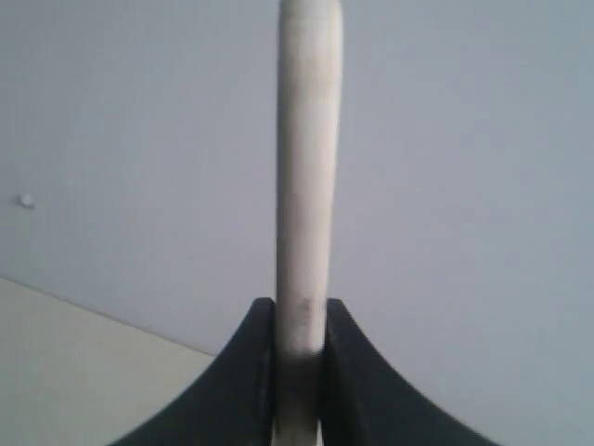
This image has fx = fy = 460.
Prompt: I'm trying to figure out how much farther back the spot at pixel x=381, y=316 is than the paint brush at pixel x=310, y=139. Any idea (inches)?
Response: 11.8 in

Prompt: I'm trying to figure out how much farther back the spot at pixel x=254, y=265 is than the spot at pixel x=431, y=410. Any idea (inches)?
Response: 12.6 in

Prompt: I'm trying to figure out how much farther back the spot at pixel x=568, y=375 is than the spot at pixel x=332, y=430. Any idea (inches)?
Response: 10.1 in

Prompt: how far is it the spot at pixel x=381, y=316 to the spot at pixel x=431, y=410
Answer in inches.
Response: 12.4 in

